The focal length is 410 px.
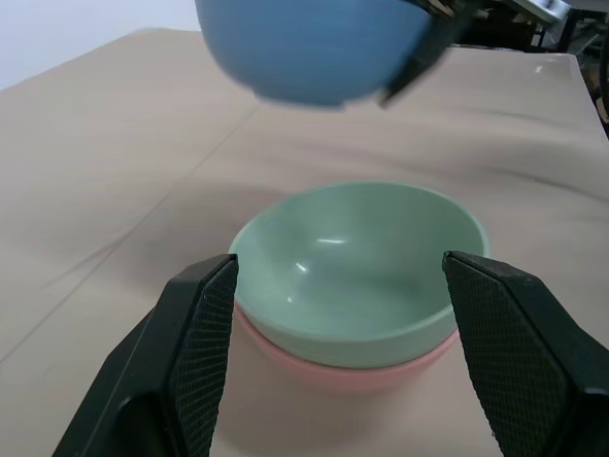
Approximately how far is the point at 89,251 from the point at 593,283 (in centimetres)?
38.8

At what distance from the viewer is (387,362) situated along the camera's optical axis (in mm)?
185

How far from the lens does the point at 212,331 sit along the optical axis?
0.253 feet

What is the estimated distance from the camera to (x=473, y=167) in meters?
0.399

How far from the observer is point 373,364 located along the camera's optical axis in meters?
0.185

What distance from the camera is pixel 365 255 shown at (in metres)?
0.276

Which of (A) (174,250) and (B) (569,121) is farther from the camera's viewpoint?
(B) (569,121)

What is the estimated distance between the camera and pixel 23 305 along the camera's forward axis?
30.0cm

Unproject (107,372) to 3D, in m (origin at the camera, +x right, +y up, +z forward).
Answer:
(-0.030, -0.022, 0.061)

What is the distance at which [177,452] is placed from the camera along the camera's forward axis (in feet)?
0.204

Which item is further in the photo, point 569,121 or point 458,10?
point 569,121

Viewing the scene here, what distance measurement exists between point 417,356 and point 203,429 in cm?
14.0

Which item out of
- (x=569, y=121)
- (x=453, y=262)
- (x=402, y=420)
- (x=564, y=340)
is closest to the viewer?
(x=564, y=340)

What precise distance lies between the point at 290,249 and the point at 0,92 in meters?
0.669

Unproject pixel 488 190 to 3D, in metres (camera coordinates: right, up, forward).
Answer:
(0.168, 0.035, 0.369)

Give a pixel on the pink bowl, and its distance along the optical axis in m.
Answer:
(386, 373), 0.194 m

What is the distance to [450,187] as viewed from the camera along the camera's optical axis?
377mm

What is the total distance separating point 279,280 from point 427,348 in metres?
0.106
